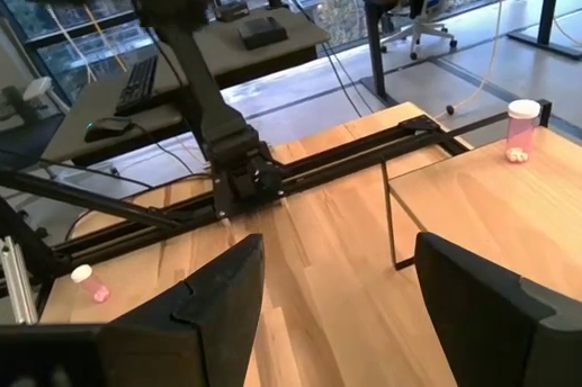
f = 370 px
**Question:** What's the approach distance from the fingertips to the pink bottle at [525, 109]? Round it.
**Answer:** 25 cm

**Question:** How far laterally do the gripper fingers have to travel to be aligned with the pink bottle at [525, 109]? Round it.
**Answer:** right 19 cm

